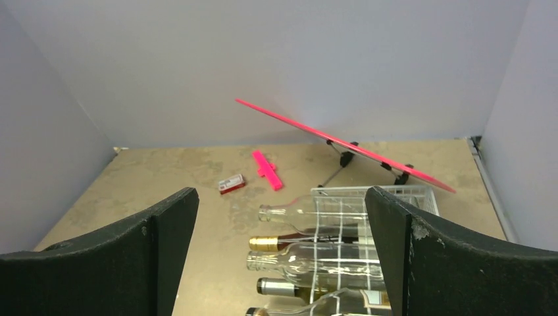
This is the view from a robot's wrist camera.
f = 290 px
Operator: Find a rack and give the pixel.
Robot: (415, 194)
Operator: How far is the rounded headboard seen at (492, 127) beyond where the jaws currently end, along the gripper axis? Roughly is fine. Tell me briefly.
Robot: This image doesn't seem to have a rounded headboard in it.
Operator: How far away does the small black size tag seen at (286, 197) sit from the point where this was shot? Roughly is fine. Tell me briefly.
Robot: I can't spot any small black size tag.
